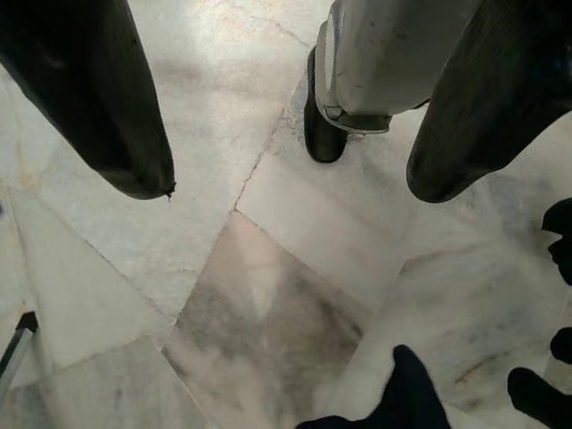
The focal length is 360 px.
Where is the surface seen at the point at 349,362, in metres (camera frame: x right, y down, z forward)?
(0.108, 0.257, 0.639)

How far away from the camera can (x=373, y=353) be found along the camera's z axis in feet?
2.093

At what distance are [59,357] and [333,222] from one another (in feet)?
1.826

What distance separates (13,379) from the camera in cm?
64.7

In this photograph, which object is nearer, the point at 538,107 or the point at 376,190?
the point at 538,107

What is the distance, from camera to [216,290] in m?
0.631

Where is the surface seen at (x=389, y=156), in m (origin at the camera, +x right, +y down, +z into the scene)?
(0.172, -0.107, 0.611)

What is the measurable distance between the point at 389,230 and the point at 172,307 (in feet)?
1.339

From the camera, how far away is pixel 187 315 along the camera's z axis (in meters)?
0.635

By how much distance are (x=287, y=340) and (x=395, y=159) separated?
36.9 centimetres

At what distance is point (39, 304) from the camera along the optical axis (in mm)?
638

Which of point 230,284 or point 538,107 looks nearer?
point 538,107

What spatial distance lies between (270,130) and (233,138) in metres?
0.064

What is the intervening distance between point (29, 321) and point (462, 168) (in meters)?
0.763

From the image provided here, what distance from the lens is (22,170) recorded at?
0.623m

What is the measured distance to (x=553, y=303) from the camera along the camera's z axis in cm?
63.2

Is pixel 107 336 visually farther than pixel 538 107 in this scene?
Yes

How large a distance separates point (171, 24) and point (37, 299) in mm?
541

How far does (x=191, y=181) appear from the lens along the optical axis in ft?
2.026

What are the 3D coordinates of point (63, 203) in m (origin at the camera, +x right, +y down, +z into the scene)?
(-0.399, -0.029, 0.625)

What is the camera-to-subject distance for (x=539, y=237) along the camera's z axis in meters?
0.623
